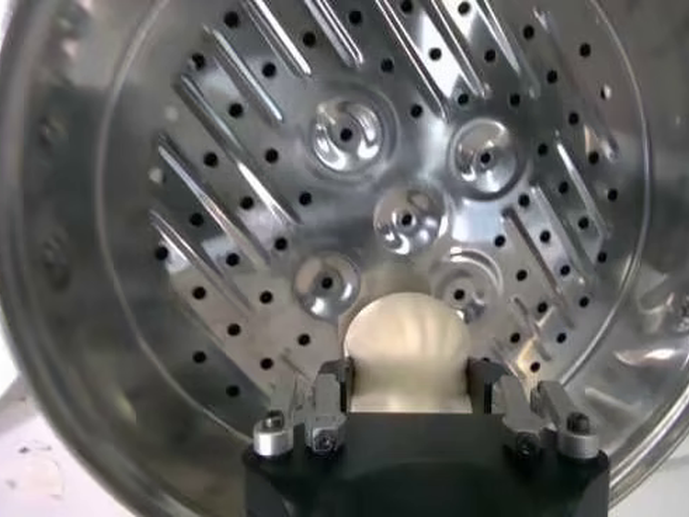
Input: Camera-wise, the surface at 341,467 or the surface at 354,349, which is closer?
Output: the surface at 341,467
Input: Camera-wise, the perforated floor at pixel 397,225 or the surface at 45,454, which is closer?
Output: the perforated floor at pixel 397,225
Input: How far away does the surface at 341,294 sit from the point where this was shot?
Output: about 9.3 inches
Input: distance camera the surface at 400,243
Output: about 9.2 inches
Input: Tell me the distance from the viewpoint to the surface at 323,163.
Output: about 8.6 inches
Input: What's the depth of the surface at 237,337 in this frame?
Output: about 9.3 inches
